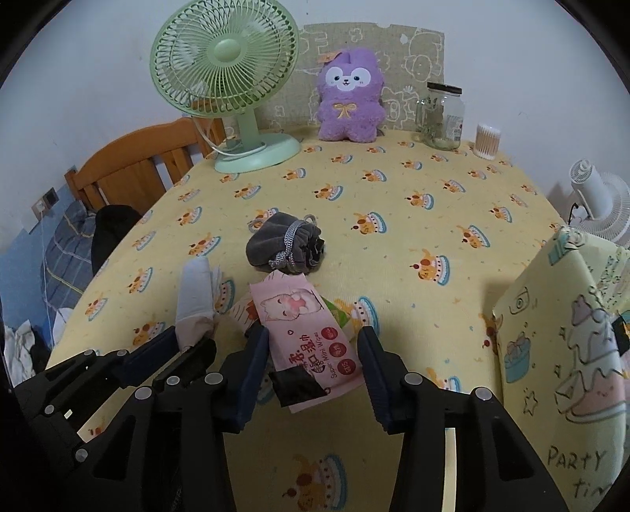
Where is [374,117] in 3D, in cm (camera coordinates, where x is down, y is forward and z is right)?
(-29.7, 39.0, 11.9)

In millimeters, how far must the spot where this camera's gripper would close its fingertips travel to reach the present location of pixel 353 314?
54

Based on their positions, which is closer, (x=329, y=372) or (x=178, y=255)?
(x=329, y=372)

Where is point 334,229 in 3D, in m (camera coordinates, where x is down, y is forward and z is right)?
(-0.042, 0.243, 0.022)

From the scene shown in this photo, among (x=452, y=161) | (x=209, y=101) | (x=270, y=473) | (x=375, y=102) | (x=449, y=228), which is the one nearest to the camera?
(x=270, y=473)

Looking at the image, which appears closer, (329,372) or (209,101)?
(329,372)

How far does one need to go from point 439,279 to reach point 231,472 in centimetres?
21.1

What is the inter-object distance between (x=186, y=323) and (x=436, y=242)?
0.741ft

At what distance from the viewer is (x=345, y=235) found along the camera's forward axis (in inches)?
9.24

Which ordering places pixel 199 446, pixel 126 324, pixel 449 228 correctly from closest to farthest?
pixel 199 446 < pixel 126 324 < pixel 449 228

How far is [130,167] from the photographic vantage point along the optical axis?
2.024ft

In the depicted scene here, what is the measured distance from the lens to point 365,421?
0.12 meters

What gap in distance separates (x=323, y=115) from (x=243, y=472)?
532 mm

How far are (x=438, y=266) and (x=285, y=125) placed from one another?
1.709 feet

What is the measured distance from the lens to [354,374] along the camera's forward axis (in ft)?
0.36

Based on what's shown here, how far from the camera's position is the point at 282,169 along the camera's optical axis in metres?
0.36

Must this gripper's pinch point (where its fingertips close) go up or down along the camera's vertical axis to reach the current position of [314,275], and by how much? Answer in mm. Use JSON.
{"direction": "up", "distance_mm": 32}

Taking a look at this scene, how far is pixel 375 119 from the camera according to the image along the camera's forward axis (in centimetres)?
39.4

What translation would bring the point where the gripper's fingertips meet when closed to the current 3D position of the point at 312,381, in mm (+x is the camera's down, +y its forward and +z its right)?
(17, -21, -1)

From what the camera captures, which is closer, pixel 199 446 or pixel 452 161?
pixel 199 446

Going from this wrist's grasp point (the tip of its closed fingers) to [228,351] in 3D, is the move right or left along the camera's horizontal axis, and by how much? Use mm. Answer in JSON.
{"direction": "left", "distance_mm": 62}

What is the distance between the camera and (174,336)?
0.14 m

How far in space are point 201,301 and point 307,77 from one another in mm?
543

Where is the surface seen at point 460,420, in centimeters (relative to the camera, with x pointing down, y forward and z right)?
(5.1, 6.0, 5.1)

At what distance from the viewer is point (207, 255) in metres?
0.24

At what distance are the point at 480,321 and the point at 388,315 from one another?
7.8 cm

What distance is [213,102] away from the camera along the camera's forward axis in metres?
0.26
